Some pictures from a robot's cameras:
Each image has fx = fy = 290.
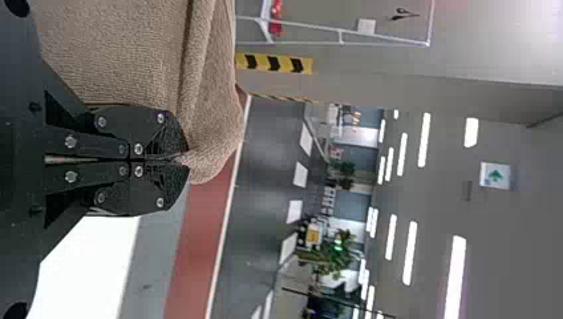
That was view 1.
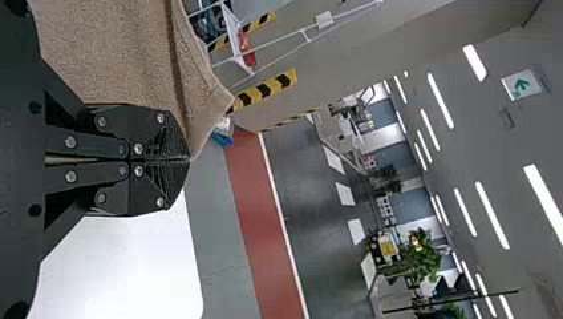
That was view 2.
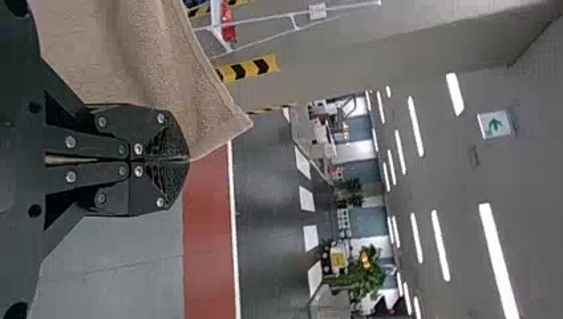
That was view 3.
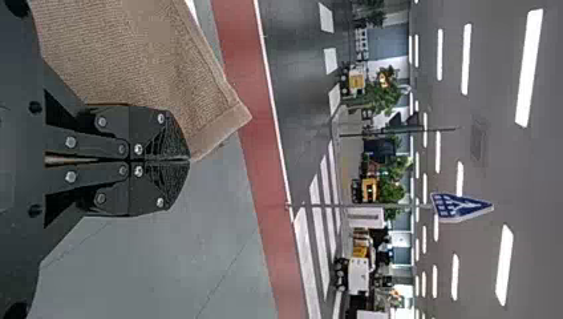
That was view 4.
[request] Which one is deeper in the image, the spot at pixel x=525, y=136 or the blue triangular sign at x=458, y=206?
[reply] spot at pixel x=525, y=136
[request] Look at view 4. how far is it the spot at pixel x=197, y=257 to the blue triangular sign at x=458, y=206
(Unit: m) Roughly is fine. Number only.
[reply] 2.4
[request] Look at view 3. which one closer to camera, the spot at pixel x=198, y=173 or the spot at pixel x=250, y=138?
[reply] spot at pixel x=198, y=173
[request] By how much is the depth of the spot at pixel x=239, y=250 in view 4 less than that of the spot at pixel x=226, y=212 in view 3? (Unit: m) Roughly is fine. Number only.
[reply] 0.6
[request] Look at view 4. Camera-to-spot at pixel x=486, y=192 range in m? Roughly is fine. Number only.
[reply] 4.6
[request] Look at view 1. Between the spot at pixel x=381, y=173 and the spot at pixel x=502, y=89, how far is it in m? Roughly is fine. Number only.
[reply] 10.7
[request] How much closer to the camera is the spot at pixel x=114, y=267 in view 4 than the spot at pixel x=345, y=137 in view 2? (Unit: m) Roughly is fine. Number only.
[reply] 7.4
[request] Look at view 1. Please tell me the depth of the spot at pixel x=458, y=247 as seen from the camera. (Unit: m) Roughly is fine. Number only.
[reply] 3.5
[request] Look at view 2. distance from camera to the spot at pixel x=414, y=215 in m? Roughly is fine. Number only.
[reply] 14.1
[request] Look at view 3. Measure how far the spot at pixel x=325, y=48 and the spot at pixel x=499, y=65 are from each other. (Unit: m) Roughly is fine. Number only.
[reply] 1.6
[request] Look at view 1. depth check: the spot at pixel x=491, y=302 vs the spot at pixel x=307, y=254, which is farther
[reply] spot at pixel x=307, y=254
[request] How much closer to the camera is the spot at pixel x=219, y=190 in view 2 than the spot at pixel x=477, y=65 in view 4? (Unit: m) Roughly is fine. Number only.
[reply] 2.6
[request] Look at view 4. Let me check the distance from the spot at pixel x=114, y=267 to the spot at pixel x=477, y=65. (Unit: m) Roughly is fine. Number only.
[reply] 5.7
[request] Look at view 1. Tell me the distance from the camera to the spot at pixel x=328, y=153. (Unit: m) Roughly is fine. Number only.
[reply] 13.7
